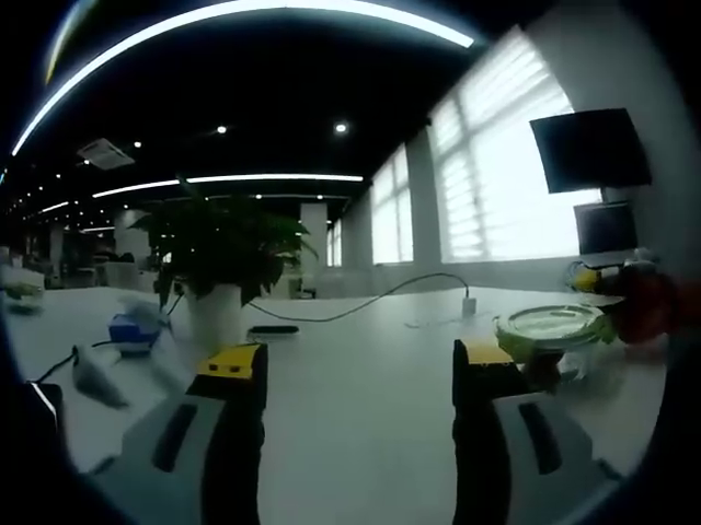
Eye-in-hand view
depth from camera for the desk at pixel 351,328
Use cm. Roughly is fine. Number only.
55
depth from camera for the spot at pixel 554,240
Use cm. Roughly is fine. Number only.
107
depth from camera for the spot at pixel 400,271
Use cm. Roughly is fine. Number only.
332
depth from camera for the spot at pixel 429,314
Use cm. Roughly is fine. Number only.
67
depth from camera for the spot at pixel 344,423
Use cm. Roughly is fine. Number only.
18
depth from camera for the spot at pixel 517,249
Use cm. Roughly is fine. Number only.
140
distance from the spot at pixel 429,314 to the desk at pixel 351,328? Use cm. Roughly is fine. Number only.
27
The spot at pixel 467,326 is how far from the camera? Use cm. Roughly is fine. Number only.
50
